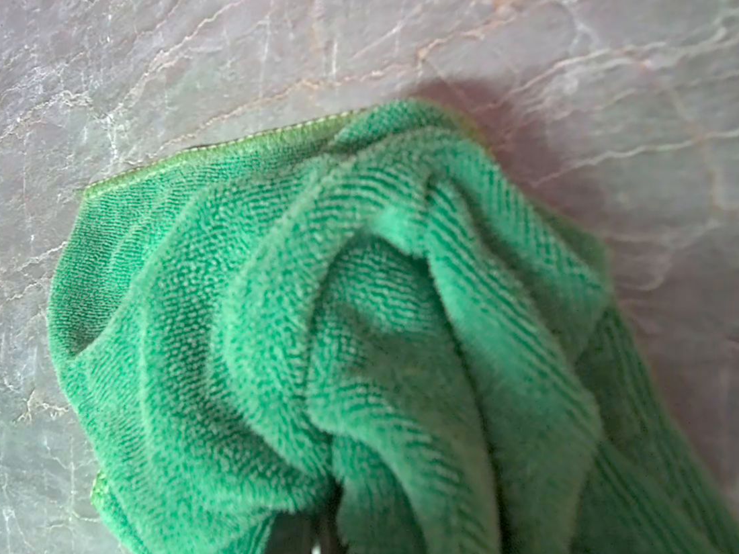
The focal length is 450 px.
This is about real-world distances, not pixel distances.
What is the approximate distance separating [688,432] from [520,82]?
74 mm

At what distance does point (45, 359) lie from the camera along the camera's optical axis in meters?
0.157

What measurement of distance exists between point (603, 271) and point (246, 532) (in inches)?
3.36

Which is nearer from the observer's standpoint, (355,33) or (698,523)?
(698,523)

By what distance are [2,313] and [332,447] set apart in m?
0.171

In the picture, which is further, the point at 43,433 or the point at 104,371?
the point at 43,433

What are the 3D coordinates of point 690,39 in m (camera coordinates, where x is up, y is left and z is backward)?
(0.045, -0.064, -0.097)

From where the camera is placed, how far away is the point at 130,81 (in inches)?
6.16

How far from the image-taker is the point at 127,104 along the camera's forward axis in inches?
6.14

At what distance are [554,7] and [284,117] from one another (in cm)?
7.3

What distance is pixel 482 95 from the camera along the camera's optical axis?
110mm

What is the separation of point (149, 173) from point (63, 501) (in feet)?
0.354

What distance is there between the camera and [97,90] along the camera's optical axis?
16.3 centimetres

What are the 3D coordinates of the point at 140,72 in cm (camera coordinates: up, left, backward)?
(7.1, 8.6, -15.5)

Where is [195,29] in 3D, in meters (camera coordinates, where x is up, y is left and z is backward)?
(0.081, 0.062, -0.147)

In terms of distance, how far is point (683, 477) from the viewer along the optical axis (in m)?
0.086

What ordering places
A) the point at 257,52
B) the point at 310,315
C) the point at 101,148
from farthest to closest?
the point at 101,148, the point at 257,52, the point at 310,315

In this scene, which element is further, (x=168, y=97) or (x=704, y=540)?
(x=168, y=97)

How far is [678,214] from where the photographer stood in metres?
0.095

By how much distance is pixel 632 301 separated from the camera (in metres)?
0.097

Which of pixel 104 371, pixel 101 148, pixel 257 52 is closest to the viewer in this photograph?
pixel 104 371

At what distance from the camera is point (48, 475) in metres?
0.151

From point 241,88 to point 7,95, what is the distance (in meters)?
0.137
